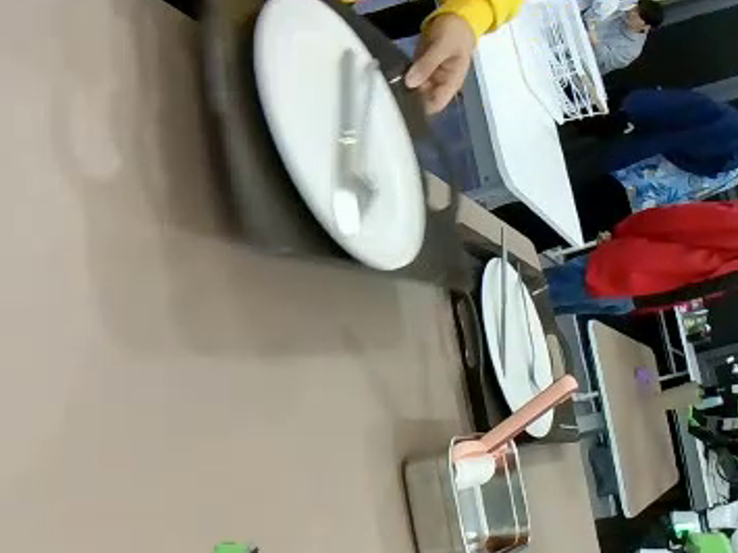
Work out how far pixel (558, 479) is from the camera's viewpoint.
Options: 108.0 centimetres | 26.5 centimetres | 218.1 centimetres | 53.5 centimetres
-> 108.0 centimetres
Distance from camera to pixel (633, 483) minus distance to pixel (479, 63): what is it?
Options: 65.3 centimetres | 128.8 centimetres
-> 65.3 centimetres
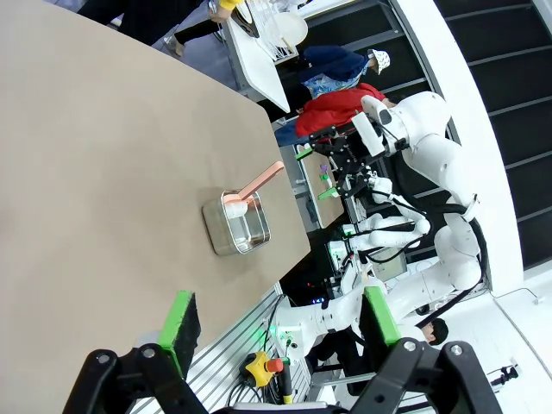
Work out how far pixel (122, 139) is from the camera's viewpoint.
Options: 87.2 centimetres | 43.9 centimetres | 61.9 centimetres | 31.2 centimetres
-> 43.9 centimetres
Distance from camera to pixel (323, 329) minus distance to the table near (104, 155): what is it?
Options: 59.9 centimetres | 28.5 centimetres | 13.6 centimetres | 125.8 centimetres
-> 59.9 centimetres
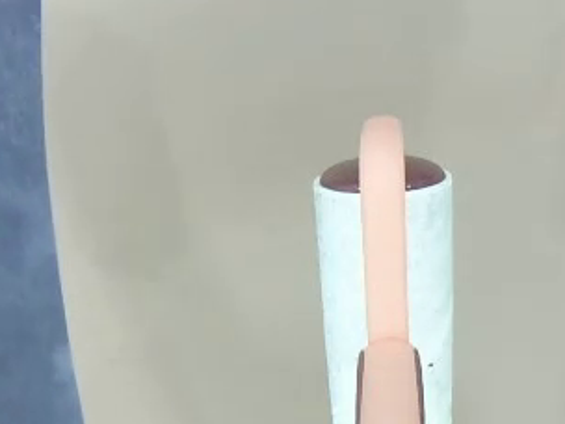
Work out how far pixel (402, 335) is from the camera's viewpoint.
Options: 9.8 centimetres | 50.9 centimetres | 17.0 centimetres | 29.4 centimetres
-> 17.0 centimetres
